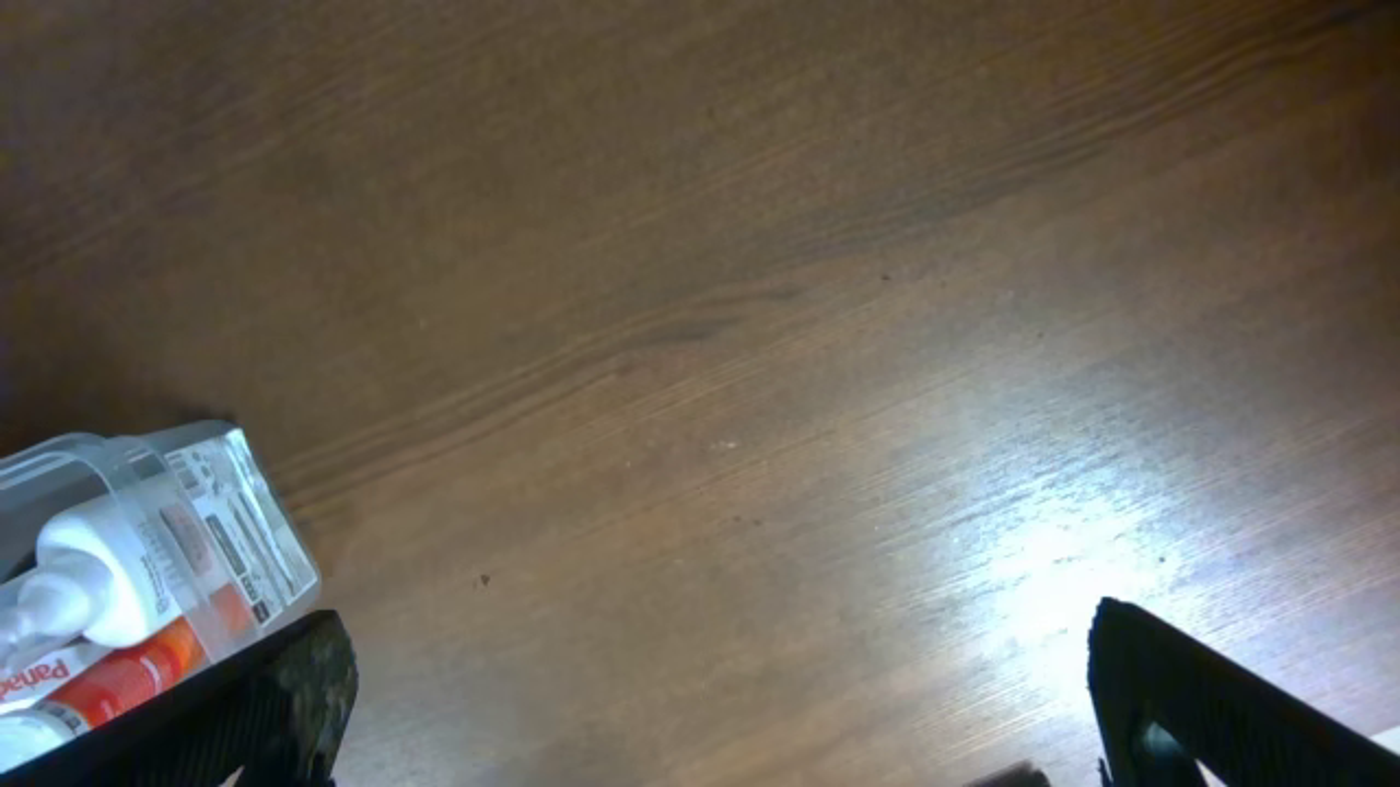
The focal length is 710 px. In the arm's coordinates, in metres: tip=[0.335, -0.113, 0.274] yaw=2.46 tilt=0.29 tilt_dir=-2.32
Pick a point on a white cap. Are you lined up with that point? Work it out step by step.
White cap: at (66, 589)
Where the gripper would land: (686, 380)
Gap right in the image ~ -0.240 m
Gap up in the image ~ -0.069 m
Image right, in the arm's axes = (cos(yaw), sin(yaw)) = (cos(2.46), sin(2.46)) = (-0.777, 0.630)
Image up, in the arm's axes = (-sin(yaw), cos(yaw)) = (-0.630, -0.777)
Move = gap right * image right + gap up * image up = -0.240 * (-0.777, 0.630) + (-0.069) * (-0.630, -0.777) = (0.230, -0.098) m
Goal = tip + move = (0.335, -0.113) + (0.230, -0.098) = (0.565, -0.211) m
Length of the move = sqrt(0.230**2 + (-0.098)**2) = 0.250 m
Lined up (within 0.02 m)? 0.250 >= 0.02, so no
